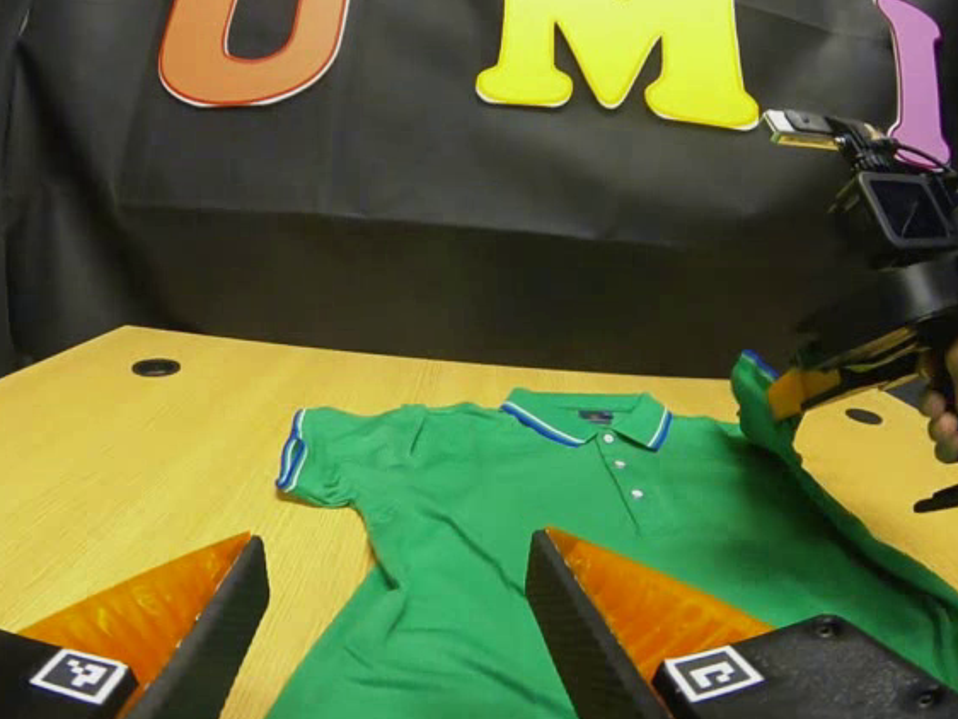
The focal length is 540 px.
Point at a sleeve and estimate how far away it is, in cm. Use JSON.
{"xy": [341, 447], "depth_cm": 39.9}
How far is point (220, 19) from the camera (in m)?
0.587
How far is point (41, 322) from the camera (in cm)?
69.0
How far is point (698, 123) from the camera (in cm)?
51.9
